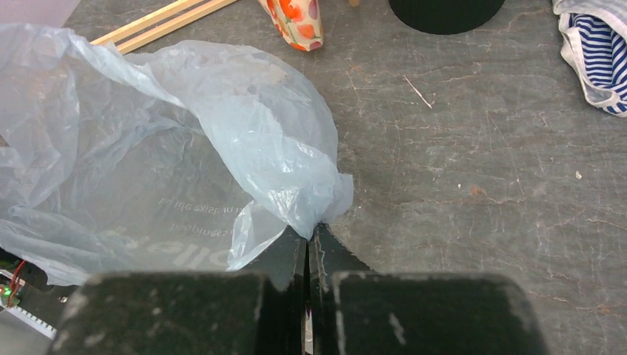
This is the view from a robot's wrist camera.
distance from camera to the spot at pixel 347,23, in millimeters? Roughly 535 mm
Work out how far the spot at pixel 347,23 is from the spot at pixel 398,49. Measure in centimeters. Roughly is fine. Roughly 10 cm
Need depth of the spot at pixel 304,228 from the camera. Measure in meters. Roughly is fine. Roughly 0.11 m
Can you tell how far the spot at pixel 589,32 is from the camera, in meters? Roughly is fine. Roughly 0.43 m
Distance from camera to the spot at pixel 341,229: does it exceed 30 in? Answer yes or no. No
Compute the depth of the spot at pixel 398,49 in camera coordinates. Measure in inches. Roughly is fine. Roughly 20 in
